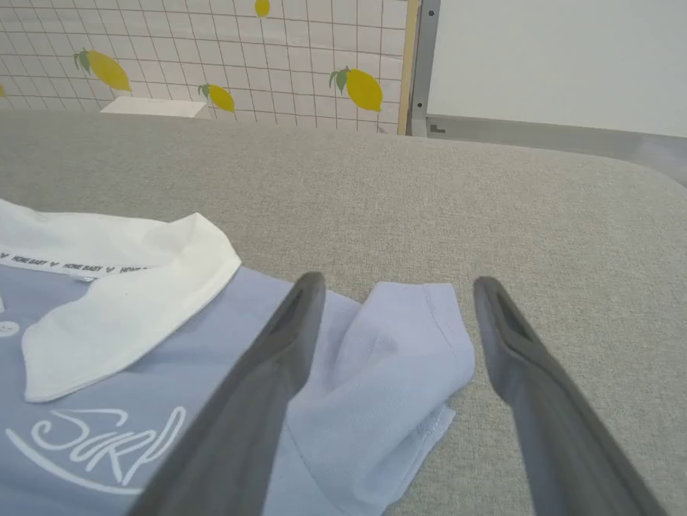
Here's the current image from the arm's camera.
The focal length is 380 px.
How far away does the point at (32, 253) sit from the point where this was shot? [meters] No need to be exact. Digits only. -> 0.26
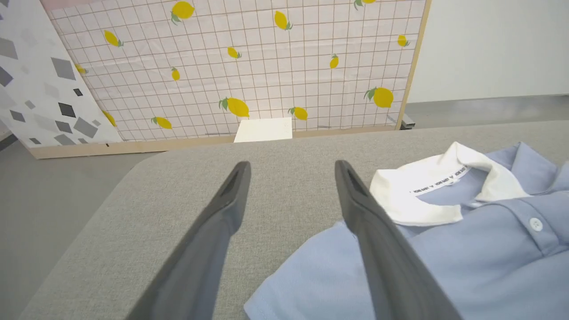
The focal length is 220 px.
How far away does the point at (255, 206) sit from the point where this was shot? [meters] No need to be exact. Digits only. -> 0.29
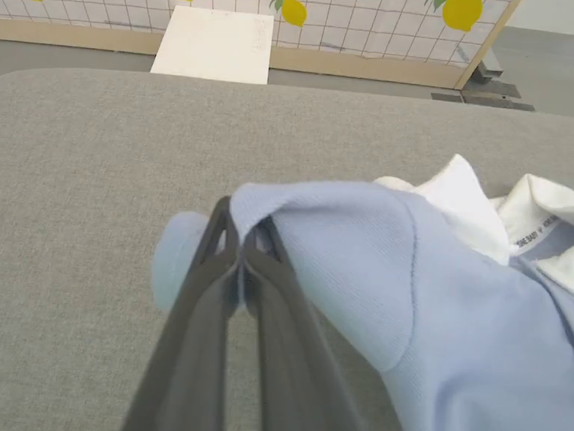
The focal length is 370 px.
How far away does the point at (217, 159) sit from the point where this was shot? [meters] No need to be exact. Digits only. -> 0.29
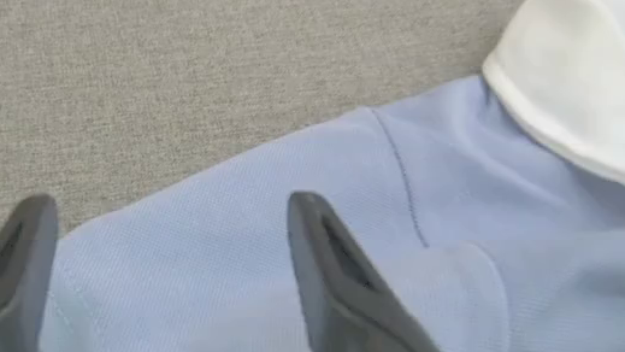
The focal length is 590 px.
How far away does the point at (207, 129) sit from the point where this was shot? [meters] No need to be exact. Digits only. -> 0.20
